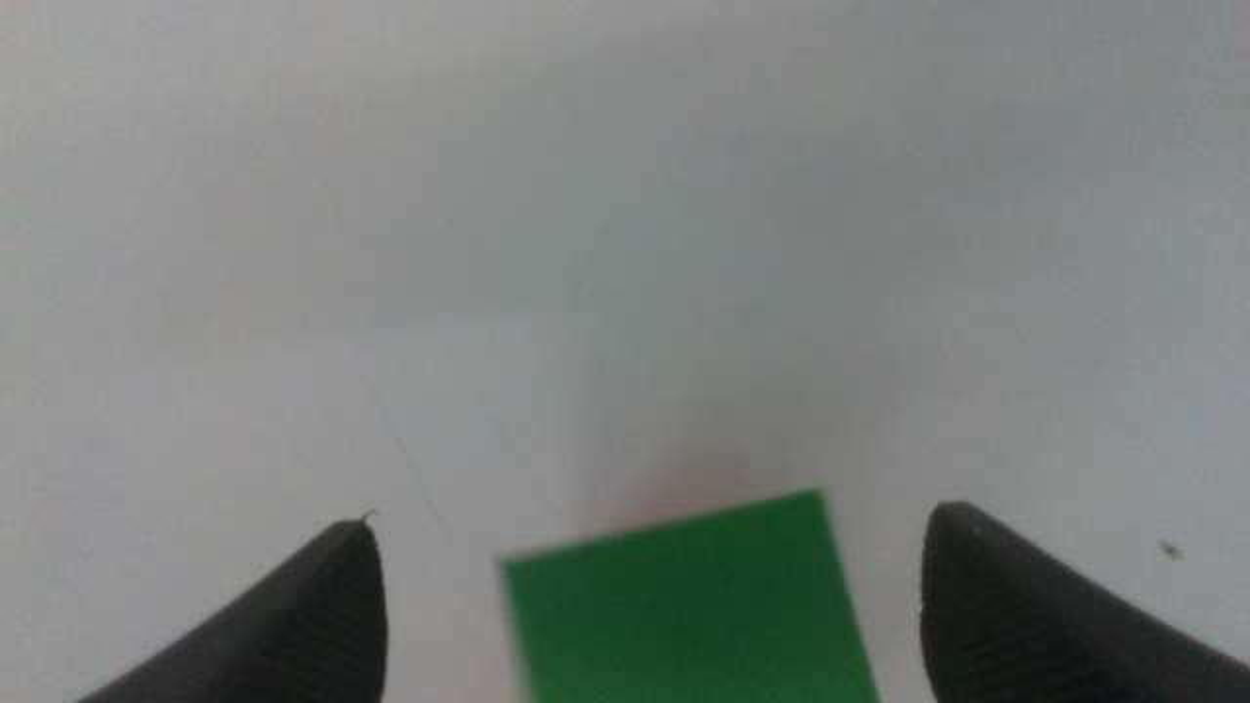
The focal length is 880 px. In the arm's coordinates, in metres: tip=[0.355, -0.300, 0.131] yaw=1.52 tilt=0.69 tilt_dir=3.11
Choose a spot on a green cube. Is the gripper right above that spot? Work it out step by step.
Green cube: pixel (682, 606)
Going straight down, the gripper lands at: (662, 576)
Error right in the image ≈ 0.002 m
Error up in the image ≈ -0.004 m
Image right, in the arm's axes = (cos(yaw), sin(yaw)) = (cos(1.52), sin(1.52)) = (0.051, 0.999)
Image up, in the arm's axes = (-sin(yaw), cos(yaw)) = (-0.999, 0.051)
Move = error right * image right + error up * image up = 0.002 * (0.051, 0.999) + (-0.004) * (-0.999, 0.051) = (0.004, 0.002) m
Goal = tip + move = (0.355, -0.300) + (0.004, 0.002) = (0.359, -0.298) m
Distance to move = sqrt(0.004^2 + 0.002^2) = 0.004 m
Lined up (within 0.02 m)? 0.004 < 0.02, so yes
